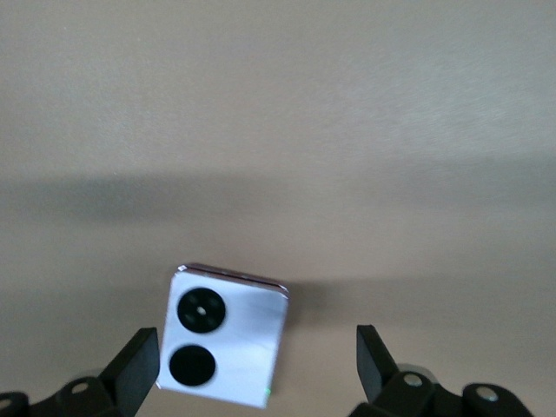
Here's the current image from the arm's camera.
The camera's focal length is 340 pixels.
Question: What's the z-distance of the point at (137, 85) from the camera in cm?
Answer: Approximately 20.3 cm

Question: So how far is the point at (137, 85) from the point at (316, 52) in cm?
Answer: Approximately 11.0 cm

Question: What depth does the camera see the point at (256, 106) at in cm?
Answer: Approximately 20.2 cm

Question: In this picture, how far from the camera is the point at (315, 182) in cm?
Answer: Approximately 20.8 cm

